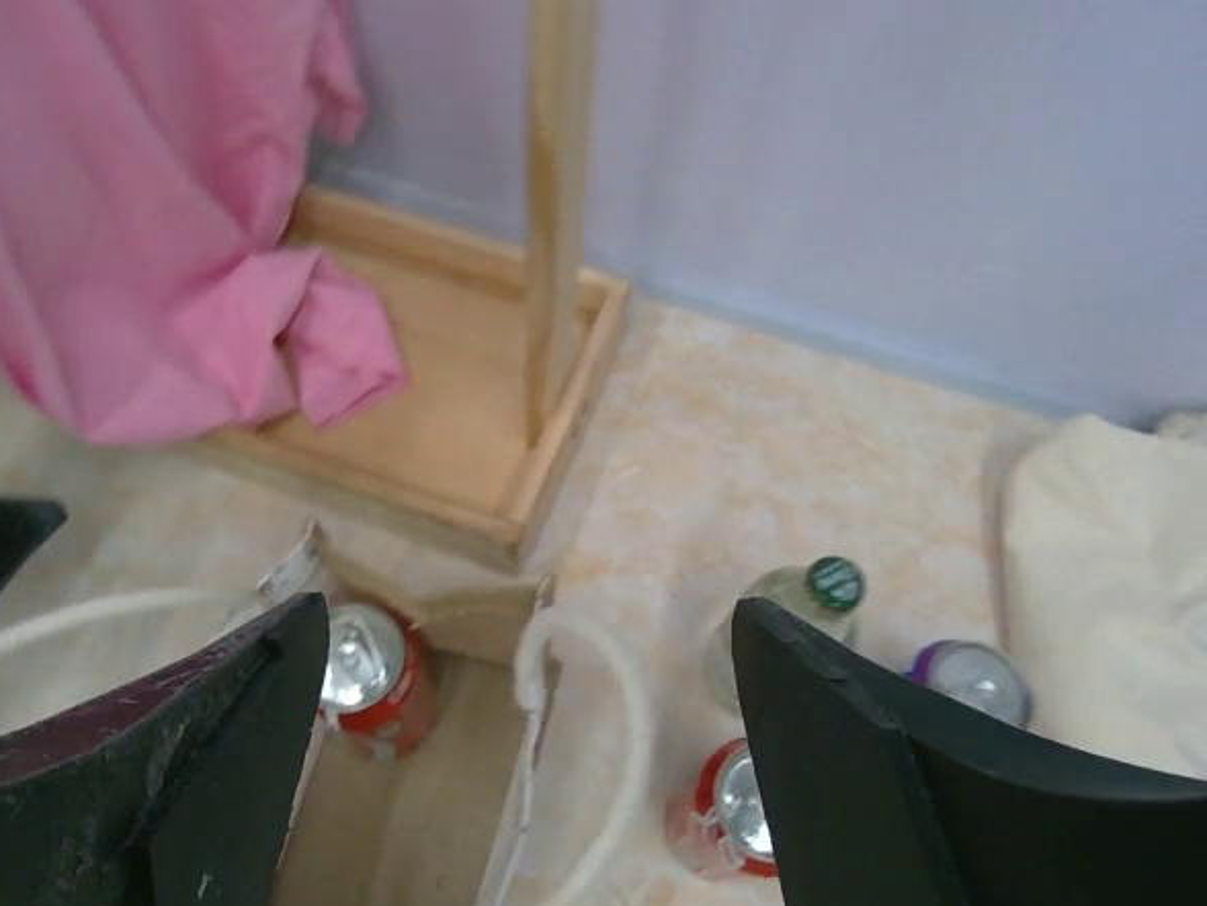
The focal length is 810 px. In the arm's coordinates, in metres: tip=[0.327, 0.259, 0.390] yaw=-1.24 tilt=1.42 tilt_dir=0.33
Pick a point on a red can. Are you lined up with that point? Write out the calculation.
Red can: at (376, 697)
Spot straight below the gripper: (524, 865)
Error right in the image ≈ -0.073 m
Error up in the image ≈ 0.060 m
Image right, in the arm's axes = (cos(yaw), sin(yaw)) = (cos(-1.24), sin(-1.24)) = (0.325, -0.946)
Image up, in the arm's axes = (-sin(yaw), cos(yaw)) = (0.946, 0.325)
Move = error right · image right + error up · image up = -0.073 · (0.325, -0.946) + 0.060 · (0.946, 0.325) = (0.033, 0.089) m
Target = tip + move = (0.327, 0.259) + (0.033, 0.089) = (0.360, 0.348) m
Distance to move = √(0.033² + 0.089²) = 0.095 m
Lined up (within 0.02 m)? 0.095 ≥ 0.02, so no
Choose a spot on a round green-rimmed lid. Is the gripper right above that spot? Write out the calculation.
Round green-rimmed lid: at (835, 583)
Spot straight below the gripper: (524, 865)
Error right in the image ≈ 0.141 m
Error up in the image ≈ 0.099 m
Image right, in the arm's axes = (cos(yaw), sin(yaw)) = (cos(-1.24), sin(-1.24)) = (0.325, -0.946)
Image up, in the arm's axes = (-sin(yaw), cos(yaw)) = (0.946, 0.325)
Move = error right · image right + error up · image up = 0.141 · (0.325, -0.946) + 0.099 · (0.946, 0.325) = (0.139, -0.101) m
Target = tip + move = (0.327, 0.259) + (0.139, -0.101) = (0.466, 0.158) m
Distance to move = √(0.139² + (-0.101)²) = 0.172 m
Lined up (within 0.02 m)? 0.172 ≥ 0.02, so no
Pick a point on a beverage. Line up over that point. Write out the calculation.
Beverage: at (972, 675)
Spot straight below the gripper: (524, 865)
Error right in the image ≈ 0.226 m
Error up in the image ≈ 0.074 m
Image right, in the arm's axes = (cos(yaw), sin(yaw)) = (cos(-1.24), sin(-1.24)) = (0.325, -0.946)
Image up, in the arm's axes = (-sin(yaw), cos(yaw)) = (0.946, 0.325)
Move = error right · image right + error up · image up = 0.226 · (0.325, -0.946) + 0.074 · (0.946, 0.325) = (0.143, -0.190) m
Target = tip + move = (0.327, 0.259) + (0.143, -0.190) = (0.470, 0.069) m
Distance to move = √(0.143² + (-0.190)²) = 0.238 m
Lined up to begin with (within 0.02 m)? 0.238 ≥ 0.02, so no
